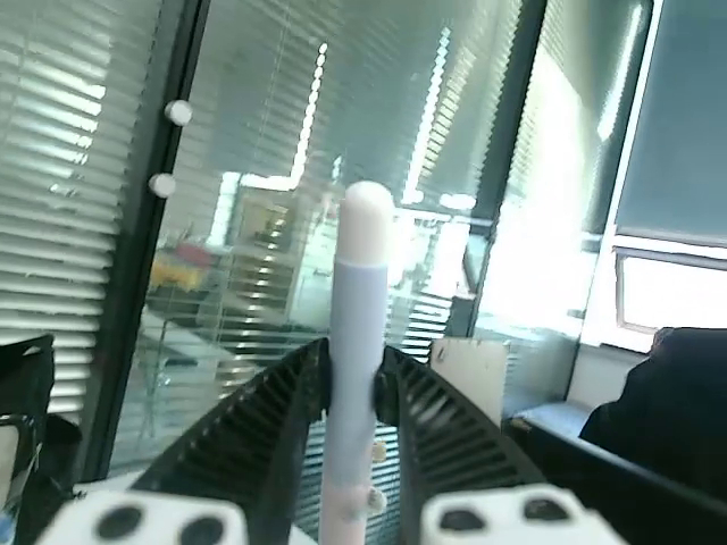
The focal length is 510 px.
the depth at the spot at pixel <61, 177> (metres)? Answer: 0.651 m
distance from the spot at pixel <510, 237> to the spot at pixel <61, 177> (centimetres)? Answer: 120.4 cm
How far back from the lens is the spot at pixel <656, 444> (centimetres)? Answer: 81.7 cm
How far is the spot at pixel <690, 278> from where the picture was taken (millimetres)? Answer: 1877 mm
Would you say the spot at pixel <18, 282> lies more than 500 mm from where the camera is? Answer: yes
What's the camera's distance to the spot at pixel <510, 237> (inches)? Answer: 60.8 in
